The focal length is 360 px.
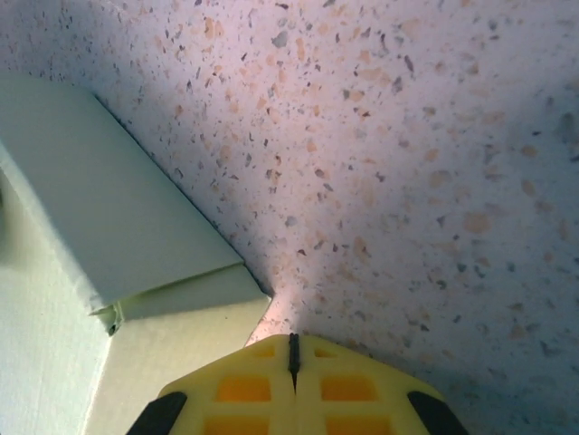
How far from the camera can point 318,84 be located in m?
0.079

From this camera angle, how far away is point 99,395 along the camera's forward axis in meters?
0.083

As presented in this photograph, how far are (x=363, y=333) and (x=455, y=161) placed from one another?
43 mm

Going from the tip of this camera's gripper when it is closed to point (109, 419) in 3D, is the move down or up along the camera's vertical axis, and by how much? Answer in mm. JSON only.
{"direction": "down", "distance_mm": 17}

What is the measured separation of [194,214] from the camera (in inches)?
4.25

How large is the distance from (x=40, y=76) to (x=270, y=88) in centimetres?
14.7

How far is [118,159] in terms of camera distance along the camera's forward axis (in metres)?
0.111

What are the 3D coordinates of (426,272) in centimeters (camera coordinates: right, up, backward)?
(2.7, -1.0, -7.1)

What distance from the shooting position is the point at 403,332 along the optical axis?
76 millimetres

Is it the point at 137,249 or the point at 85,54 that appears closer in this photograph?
the point at 137,249

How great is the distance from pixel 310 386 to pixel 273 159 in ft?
0.174

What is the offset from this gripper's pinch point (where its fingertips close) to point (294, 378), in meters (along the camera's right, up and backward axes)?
(-0.001, 0.005, 0.026)

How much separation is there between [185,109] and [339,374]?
0.086 m

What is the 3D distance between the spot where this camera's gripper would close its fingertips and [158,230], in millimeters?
48

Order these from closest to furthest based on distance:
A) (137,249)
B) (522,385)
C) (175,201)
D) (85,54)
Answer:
(522,385), (137,249), (175,201), (85,54)

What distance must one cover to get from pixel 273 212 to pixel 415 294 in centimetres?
4.0

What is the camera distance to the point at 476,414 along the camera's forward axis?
6.9 cm

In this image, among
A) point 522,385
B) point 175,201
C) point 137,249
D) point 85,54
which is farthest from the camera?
point 85,54

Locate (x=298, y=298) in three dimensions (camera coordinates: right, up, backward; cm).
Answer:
(0.2, -2.0, -9.2)

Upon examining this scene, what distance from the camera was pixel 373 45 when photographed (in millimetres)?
70

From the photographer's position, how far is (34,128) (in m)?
0.102

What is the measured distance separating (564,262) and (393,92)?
42 millimetres

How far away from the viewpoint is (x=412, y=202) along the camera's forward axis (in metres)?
0.070

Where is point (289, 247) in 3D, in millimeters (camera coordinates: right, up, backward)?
(0, -7, -91)

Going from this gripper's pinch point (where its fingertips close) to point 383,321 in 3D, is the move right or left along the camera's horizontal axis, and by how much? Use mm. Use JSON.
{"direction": "right", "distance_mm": 19}

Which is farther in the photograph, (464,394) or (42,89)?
(42,89)

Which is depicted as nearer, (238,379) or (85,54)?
(238,379)
